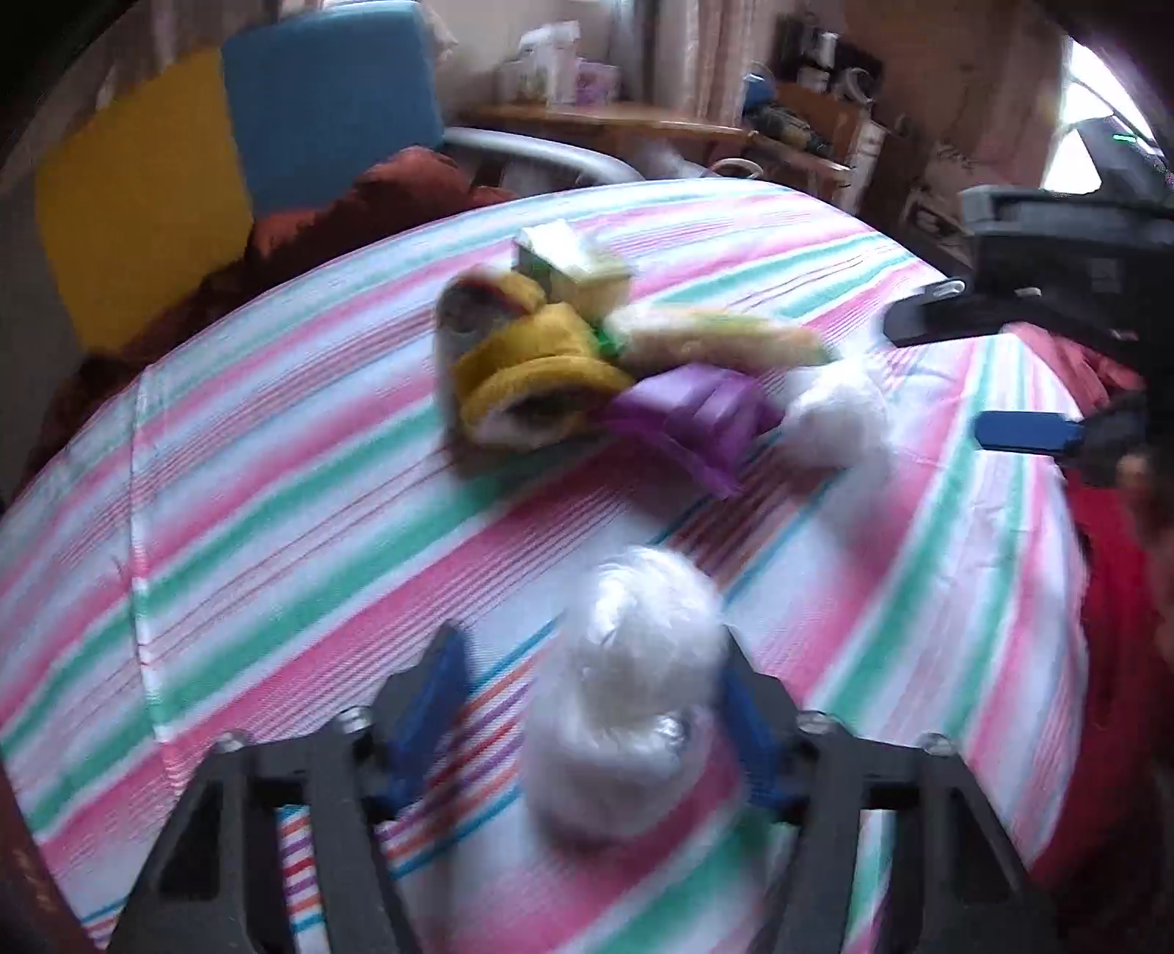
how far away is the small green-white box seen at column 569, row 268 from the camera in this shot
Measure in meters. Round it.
About 0.19 m from the camera.
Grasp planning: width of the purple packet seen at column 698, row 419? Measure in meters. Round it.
About 0.05 m, judging by the image.
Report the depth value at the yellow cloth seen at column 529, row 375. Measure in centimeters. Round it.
Depth: 14 cm.
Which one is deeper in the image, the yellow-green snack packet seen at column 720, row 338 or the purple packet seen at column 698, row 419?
The yellow-green snack packet sits farther back.
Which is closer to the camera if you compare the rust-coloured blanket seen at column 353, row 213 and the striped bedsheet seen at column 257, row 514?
Pretty sure it's the striped bedsheet.
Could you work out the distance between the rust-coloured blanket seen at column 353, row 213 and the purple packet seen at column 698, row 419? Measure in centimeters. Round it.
Roughly 37 cm.
